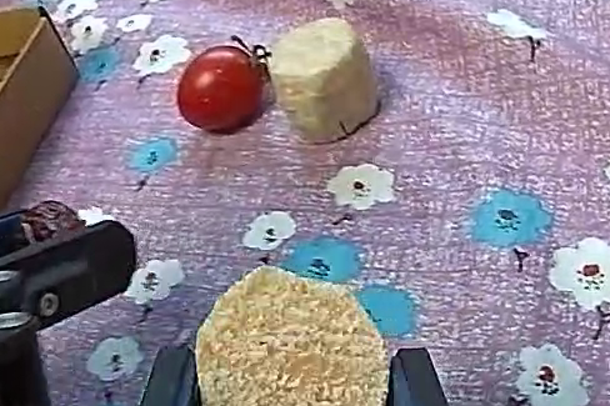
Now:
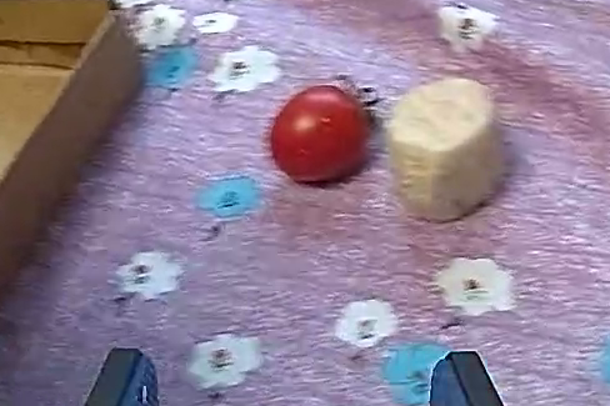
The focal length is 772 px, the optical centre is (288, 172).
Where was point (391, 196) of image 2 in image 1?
[287, 130]
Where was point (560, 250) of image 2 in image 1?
[432, 147]
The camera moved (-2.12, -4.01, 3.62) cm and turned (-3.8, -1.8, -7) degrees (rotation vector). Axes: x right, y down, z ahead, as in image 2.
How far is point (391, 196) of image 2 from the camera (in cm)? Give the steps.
Match in image 1: (287, 130)
Lens distortion: small
Without the rotation = (287, 130) rotated by (3.8, 1.8, 7) degrees = (320, 80)
Shift in y = 80 - 196 = -116 px
Pixels from centre = 80 - 172 = -92 px
Depth = (focal length × move down - pixels from centre × move ahead) / shift = (772 × (-4.01) - (-92) × 3.62) / (-116) = (-3095.72 - (-333.04)) / (-116) = -2762.68 / (-116) = 23.8 cm
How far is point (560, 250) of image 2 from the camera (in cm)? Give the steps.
Match in image 1: (432, 147)
Lens distortion: too large to triangulate
Depth by eye ≈ 20.8 cm
